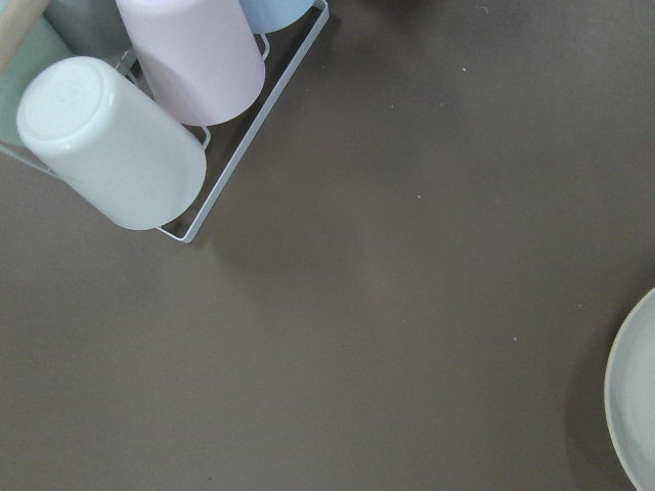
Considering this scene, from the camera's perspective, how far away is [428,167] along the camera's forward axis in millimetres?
372

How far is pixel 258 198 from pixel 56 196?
0.169m

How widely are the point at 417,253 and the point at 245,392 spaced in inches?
6.58

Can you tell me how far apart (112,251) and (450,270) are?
0.267 meters

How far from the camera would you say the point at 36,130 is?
0.745 feet

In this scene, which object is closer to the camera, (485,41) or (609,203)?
(609,203)

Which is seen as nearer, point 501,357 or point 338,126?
point 501,357

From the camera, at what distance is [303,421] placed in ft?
1.154

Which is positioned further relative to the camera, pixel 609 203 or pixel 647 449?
pixel 609 203

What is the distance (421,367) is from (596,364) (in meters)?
0.125

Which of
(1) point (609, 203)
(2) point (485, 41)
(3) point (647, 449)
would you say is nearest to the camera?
(3) point (647, 449)

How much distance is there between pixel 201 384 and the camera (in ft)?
1.186

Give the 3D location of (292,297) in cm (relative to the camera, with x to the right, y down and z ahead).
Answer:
(-2.8, 3.8, 36.6)

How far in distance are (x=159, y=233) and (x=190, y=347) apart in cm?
9.4

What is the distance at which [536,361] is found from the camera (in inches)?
13.61

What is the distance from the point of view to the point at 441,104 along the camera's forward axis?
378 millimetres

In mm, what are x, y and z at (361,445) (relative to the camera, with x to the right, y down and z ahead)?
(25, 143, 346)

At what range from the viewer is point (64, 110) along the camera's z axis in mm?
229

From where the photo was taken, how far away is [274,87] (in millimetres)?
391

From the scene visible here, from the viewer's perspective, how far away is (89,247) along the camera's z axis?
38.4 cm

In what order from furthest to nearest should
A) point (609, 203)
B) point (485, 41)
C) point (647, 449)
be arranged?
1. point (485, 41)
2. point (609, 203)
3. point (647, 449)

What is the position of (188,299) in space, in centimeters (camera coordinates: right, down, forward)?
(-10.9, 4.0, 37.2)

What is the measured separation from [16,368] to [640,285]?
1.574 ft
